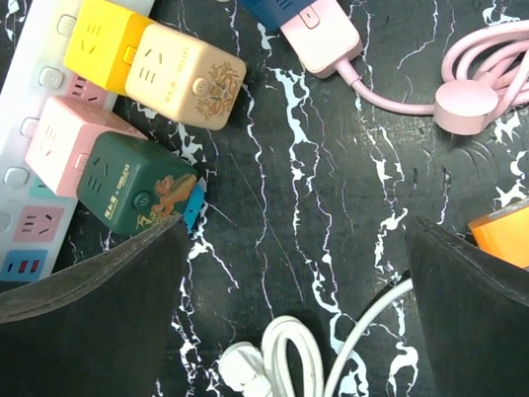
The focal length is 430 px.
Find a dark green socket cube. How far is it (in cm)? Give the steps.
Position in the image: (138, 180)
Endpoints: (86, 165), (184, 209)
Size in pixels = sqrt((184 - 86)**2 + (209 - 165)**2) = 107 px
Actual size ~ 7.5 cm
Distance from the camera = focal length * actual size / size in pixels = 430 * 7.5 / 107 = 30.1 cm
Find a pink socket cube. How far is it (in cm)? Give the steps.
Position in the image: (74, 121)
Endpoints: (34, 171), (106, 111)
Size in pixels = sqrt((106 - 34)**2 + (171 - 111)**2) = 94 px
Actual size ~ 6.9 cm
Distance from the camera = focal length * actual size / size in pixels = 430 * 6.9 / 94 = 31.6 cm
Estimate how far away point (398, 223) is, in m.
0.314
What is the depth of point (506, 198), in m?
0.293
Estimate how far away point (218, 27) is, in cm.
35.9
